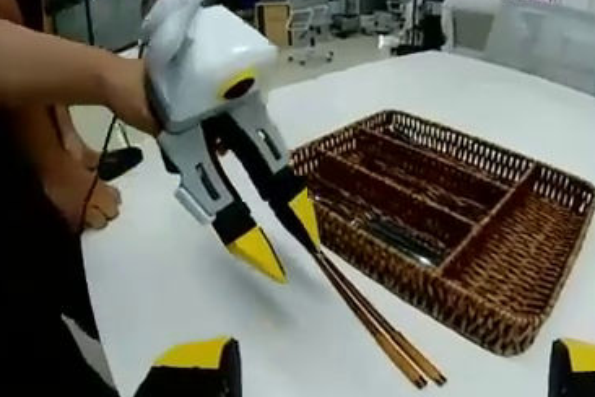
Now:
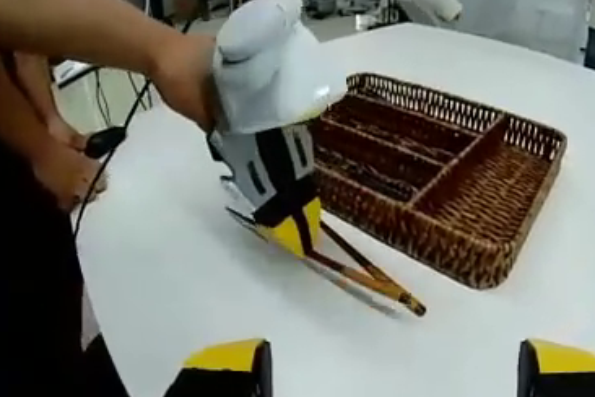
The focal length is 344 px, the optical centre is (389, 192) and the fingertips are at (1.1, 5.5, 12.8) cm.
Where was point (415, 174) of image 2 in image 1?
[442, 229]
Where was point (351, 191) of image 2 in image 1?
[377, 249]
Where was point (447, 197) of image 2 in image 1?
[475, 255]
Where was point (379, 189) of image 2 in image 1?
[406, 246]
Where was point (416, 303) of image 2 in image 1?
[438, 374]
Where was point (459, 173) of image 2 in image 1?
[488, 230]
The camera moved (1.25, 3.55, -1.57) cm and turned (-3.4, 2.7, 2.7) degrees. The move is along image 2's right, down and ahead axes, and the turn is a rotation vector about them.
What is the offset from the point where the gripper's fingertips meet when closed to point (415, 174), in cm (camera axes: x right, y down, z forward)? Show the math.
Same point in image 1: (442, 229)
Lens distortion: small
Without the rotation = (442, 229) rotated by (3.4, -2.7, -2.7) degrees = (427, 206)
Shift in y = 206 − 174 = 32 px
Pixels from centre = 206 − 192 = 14 px
Depth = (focal length × move down − pixels from centre × move ahead) / shift = (344 × 3.55 − 14 × (-1.57)) / 32 = (1221.2 − (-21.98)) / 32 = 1243.18 / 32 = 38.8 cm
Right of the camera = (x − centre x) × depth / focal length = (415 − 389) × 38.8 / 344 = 2.9 cm
Down from the camera = (y − centre y) × depth / focal length = (174 − 192) × 38.8 / 344 = -2.0 cm
Offset = (right, down, depth) − fingertips = (2.9, -2.0, 38.8) − (1.1, 5.5, 12.8) = (1.8, -7.5, 26.0) cm
Is that point where the fingertips would close? no
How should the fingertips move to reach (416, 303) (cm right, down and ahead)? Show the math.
Same point in image 1: (438, 374)
Lens distortion: too large to triangulate
Depth ≈ 26.7 cm
Right of the camera ≈ 2.2 cm
Down from the camera ≈ 8.9 cm
Offset = (right, down, depth) − fingertips = (2.2, 8.9, 26.7) − (1.1, 5.5, 12.8) = (1.1, 3.4, 13.9) cm
Is that point where the fingertips would close? no
